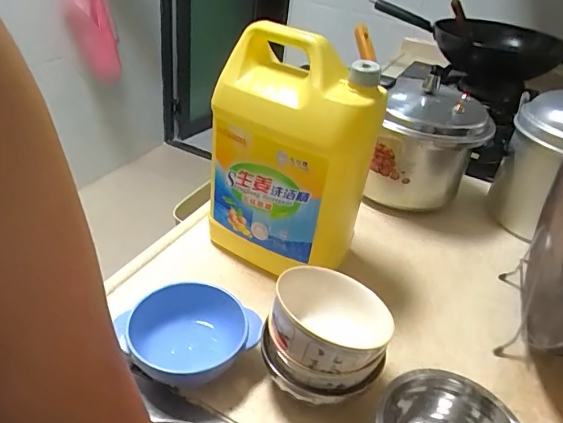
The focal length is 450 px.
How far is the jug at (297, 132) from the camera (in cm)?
56.1
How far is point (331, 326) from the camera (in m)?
0.399
